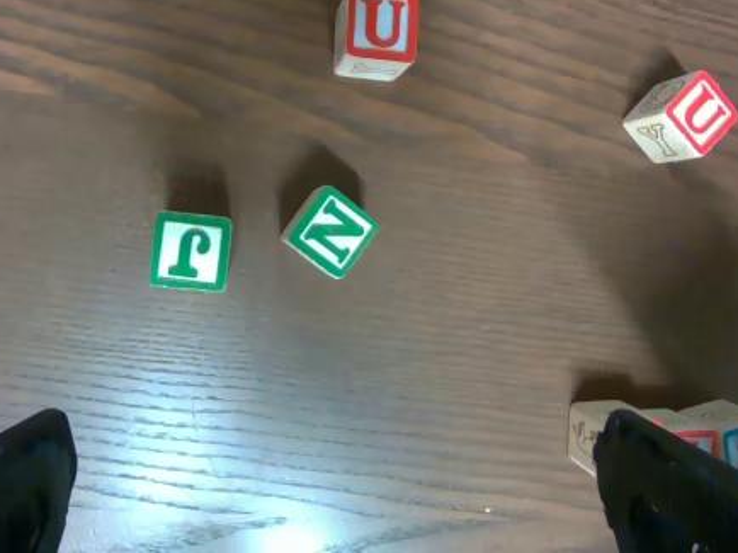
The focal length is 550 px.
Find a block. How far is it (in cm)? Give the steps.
Location: (684, 116)
Edge pixels: (654, 87), (708, 150)
Apparent size = √((708 − 654)² + (150 − 87)²) = 83 px
Physical size ≈ 4.0 cm
Distance from the camera = focal length × physical size / apparent size = 550 × 4.0 / 83 = 26.5 cm
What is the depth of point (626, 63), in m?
0.28
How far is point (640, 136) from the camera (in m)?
0.28
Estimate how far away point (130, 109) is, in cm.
24.4
